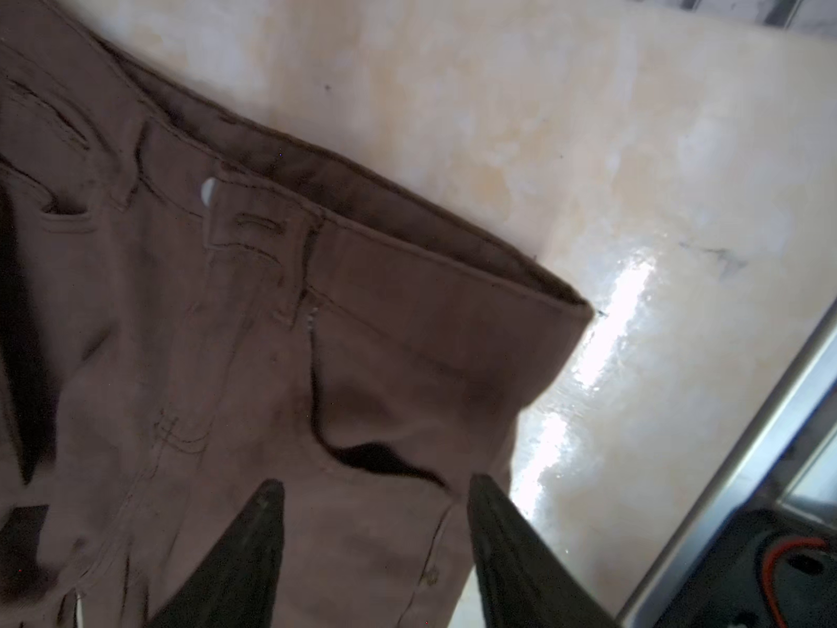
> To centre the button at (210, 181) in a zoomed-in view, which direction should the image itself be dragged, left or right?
right
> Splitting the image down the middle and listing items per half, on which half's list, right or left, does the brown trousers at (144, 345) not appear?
right
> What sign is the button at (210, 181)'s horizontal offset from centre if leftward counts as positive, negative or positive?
positive
